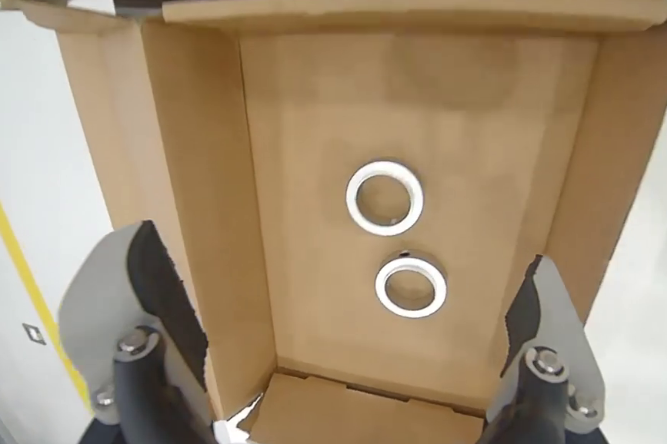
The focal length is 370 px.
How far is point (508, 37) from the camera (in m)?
0.185
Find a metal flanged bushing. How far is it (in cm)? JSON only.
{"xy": [391, 169], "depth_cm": 22.4}
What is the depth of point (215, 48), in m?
0.213
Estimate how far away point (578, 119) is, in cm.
19.3
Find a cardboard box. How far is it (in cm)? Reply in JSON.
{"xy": [456, 6], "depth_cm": 13.4}
